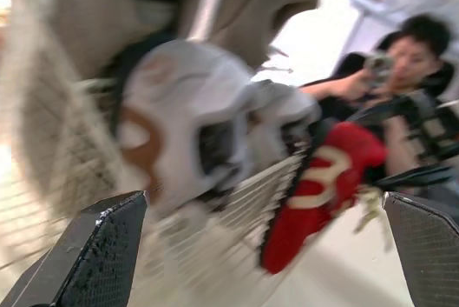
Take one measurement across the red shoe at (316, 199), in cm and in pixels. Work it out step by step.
True size: about 5.6 cm
Edge pixels: (292, 182), (337, 215)
Size in pixels = sqrt((337 - 292)^2 + (215 - 182)^2) = 56 px
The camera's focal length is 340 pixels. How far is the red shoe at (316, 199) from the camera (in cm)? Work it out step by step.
Depth = focal length * true size / size in pixels = 340 * 5.6 / 56 = 34.0 cm
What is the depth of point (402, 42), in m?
1.215
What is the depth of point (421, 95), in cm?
36.6
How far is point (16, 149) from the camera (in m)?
0.211
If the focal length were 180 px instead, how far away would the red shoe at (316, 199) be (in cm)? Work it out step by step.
Depth = focal length * true size / size in pixels = 180 * 5.6 / 56 = 18.0 cm
